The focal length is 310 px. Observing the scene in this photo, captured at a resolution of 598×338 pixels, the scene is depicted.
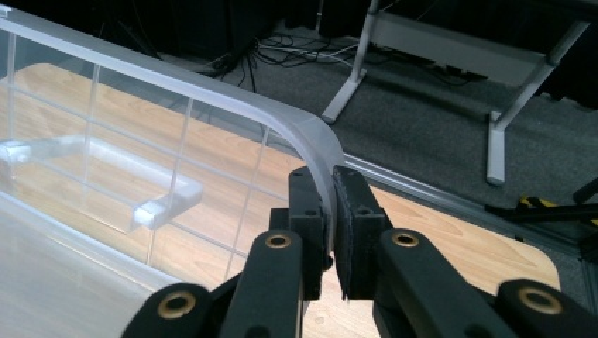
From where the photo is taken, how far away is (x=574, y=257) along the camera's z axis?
3.669 ft

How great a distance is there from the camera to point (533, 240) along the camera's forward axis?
1120 millimetres

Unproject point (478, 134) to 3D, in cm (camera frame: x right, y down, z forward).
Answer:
(89.9, -17.2, 152.1)

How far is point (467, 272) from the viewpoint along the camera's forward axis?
0.339 meters

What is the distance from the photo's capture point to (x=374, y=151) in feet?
4.535

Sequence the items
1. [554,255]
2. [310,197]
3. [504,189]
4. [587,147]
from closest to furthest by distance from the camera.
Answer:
[310,197], [554,255], [504,189], [587,147]

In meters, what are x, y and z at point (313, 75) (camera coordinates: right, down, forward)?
(0.085, -0.522, 1.707)

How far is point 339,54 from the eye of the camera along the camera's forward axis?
1844 mm

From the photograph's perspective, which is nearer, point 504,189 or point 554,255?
point 554,255

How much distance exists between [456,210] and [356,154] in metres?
0.461

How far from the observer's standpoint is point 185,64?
1614 mm

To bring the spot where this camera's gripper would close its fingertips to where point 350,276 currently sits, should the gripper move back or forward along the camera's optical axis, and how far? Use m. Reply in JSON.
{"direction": "back", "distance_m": 0.034}

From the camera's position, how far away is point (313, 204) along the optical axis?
8.5cm

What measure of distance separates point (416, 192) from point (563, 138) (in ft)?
3.157

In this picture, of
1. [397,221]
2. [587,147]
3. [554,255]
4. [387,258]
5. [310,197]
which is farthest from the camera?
[587,147]

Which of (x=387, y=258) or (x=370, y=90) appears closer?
(x=387, y=258)

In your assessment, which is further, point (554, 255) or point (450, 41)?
point (450, 41)

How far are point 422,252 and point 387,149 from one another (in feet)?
4.544

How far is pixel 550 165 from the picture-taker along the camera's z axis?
4.692ft

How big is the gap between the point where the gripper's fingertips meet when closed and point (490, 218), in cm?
132.8

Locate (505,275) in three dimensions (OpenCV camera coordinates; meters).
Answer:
(0.232, 0.119, 0.340)

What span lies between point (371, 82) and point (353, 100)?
21.6 centimetres

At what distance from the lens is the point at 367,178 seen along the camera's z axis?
1.280m

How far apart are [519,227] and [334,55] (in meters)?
1.291

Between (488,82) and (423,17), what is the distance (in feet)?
2.005

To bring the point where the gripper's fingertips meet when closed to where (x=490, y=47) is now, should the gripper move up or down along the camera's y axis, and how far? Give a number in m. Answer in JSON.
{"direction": "up", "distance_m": 0.544}

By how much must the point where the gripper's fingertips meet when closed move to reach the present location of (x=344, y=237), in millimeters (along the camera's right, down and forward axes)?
(3, 11, -32)
